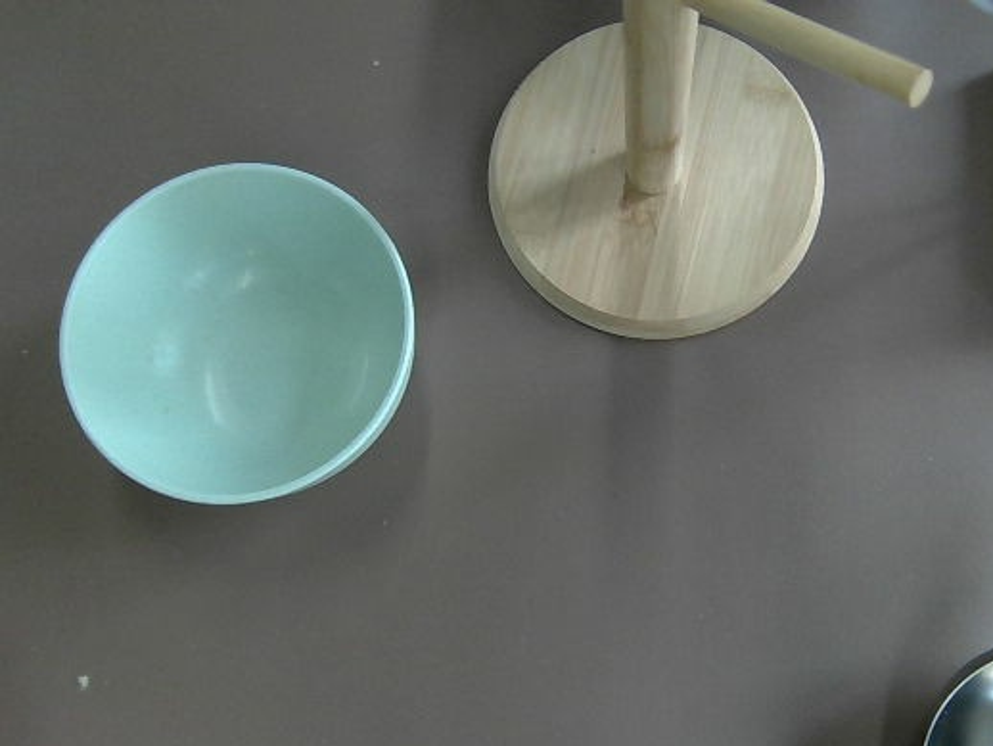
> If a marble started at the pale green bowl @ 236,330 and rolled straight toward the right edge of the photo, would it cross the photo's centre line?
yes
> Which way should the camera turn, right or left, for the wooden stand @ 658,154 to still be visible after whatever is at the centre of the current view has left the frame?
right
